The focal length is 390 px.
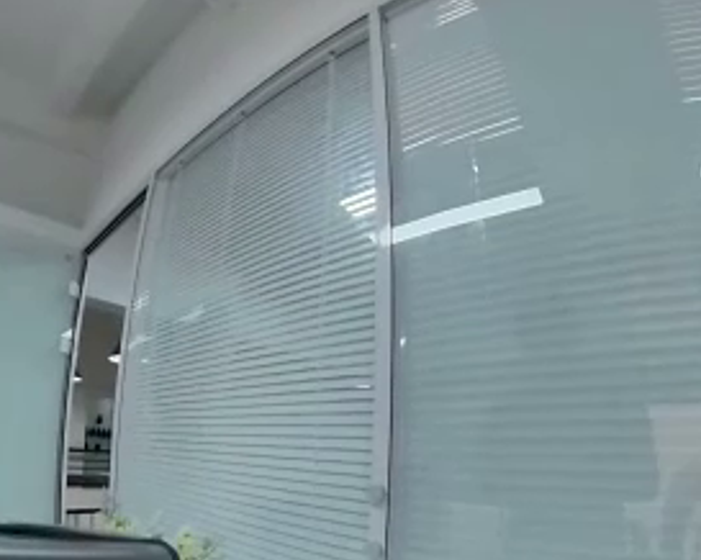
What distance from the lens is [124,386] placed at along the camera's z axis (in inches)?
49.87

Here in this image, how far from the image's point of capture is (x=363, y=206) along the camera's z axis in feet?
2.771

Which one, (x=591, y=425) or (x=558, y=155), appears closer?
(x=591, y=425)

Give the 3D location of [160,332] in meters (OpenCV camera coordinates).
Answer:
(-0.635, 0.150, 1.211)

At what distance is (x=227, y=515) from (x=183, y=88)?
1912mm

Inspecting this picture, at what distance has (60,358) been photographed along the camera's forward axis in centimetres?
184.7

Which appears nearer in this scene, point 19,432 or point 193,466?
point 193,466

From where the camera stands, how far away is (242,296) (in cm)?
99.0

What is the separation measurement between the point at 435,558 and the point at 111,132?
10.159 feet

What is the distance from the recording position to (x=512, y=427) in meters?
0.506

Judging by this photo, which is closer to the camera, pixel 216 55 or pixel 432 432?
pixel 432 432

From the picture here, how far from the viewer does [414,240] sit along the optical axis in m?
0.731

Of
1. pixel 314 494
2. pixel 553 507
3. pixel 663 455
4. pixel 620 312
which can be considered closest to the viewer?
pixel 663 455

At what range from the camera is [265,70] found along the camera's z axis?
132.9cm

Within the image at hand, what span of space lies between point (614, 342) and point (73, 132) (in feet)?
10.294

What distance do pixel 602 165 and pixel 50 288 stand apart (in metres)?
2.515

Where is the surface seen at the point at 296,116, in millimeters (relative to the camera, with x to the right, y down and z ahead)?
(-145, -474, 1147)

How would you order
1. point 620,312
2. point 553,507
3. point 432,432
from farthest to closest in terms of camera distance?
point 432,432, point 620,312, point 553,507

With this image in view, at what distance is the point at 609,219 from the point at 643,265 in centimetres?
8.5

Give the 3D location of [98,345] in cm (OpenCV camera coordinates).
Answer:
(-164.6, 34.3, 223.0)

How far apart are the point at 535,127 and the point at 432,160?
0.195m

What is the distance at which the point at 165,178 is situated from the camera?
1.621 meters

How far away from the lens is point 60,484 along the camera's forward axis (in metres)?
1.573
